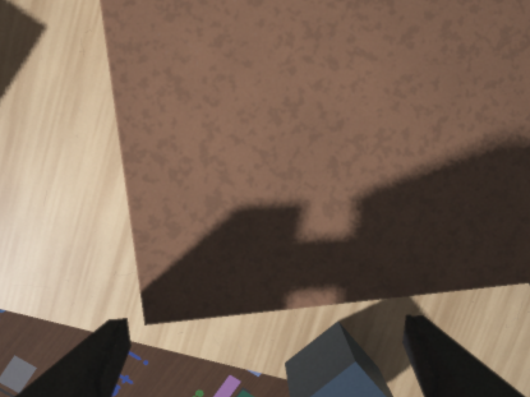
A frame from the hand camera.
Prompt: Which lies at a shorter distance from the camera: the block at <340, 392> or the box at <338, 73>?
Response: box

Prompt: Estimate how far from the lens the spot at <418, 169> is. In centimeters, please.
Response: 16.6

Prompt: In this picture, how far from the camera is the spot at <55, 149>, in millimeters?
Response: 247

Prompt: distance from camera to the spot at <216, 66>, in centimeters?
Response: 15.3

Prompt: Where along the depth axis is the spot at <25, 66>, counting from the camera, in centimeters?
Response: 23.6

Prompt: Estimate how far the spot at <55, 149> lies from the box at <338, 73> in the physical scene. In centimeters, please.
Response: 17.0

